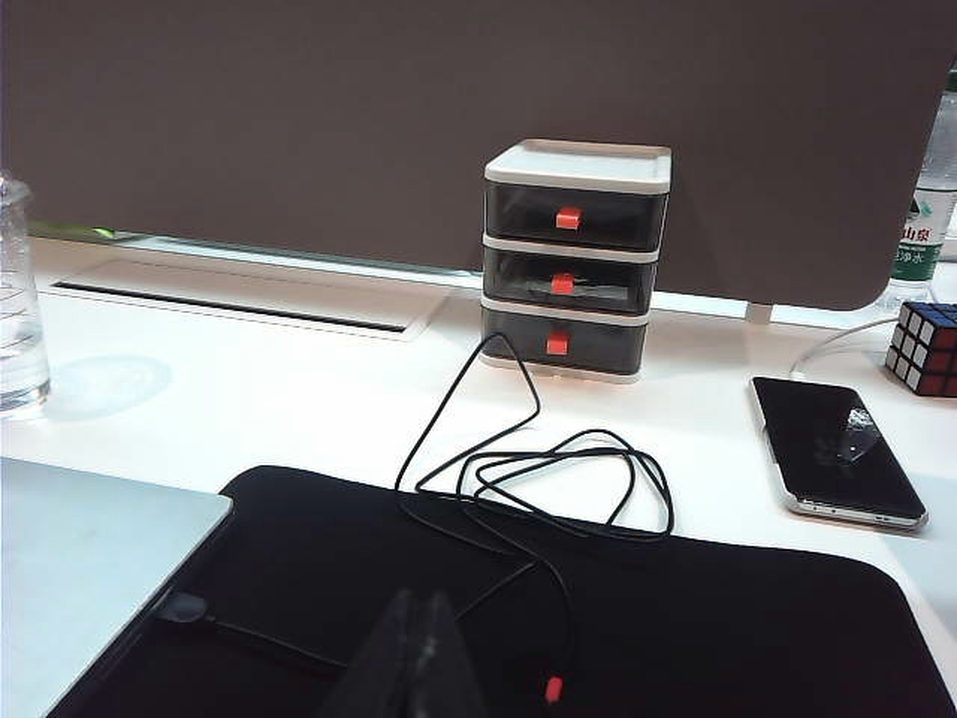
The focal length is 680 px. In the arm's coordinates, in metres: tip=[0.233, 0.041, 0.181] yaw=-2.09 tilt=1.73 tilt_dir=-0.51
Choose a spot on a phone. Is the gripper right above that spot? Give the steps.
Phone: pixel (836, 450)
Going straight down, the gripper lands: below the image
Error right in the image ≈ 0.231 m
Error up in the image ≈ 0.306 m
Image right, in the arm's axes = (cos(yaw), sin(yaw)) = (cos(-2.09), sin(-2.09)) = (-0.496, -0.868)
Image up, in the arm's axes = (-sin(yaw), cos(yaw)) = (0.868, -0.496)
Move = error right × image right + error up × image up = 0.231 × (-0.496, -0.868) + 0.306 × (0.868, -0.496) = (0.151, -0.352) m
Goal = tip + move = (0.233, 0.041) + (0.151, -0.352) = (0.384, -0.311) m
Distance to move = √(0.151² + (-0.352)²) = 0.383 m
Lined up (within 0.02 m)? 0.383 ≥ 0.02, so no
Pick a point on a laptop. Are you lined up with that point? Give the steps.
Laptop: pixel (90, 575)
Going straight down, the gripper lands: below the image
Error right in the image ≈ -0.161 m
Error up in the image ≈ 0.163 m
Image right, in the arm's axes = (cos(yaw), sin(yaw)) = (cos(-2.09), sin(-2.09)) = (-0.496, -0.868)
Image up, in the arm's axes = (-sin(yaw), cos(yaw)) = (0.868, -0.496)
Move = error right × image right + error up × image up = -0.161 × (-0.496, -0.868) + 0.163 × (0.868, -0.496) = (0.221, 0.059) m
Goal = tip + move = (0.233, 0.041) + (0.221, 0.059) = (0.454, 0.100) m
Distance to move = √(0.221² + 0.059²) = 0.229 m
Lined up (within 0.02 m)? 0.229 ≥ 0.02, so no
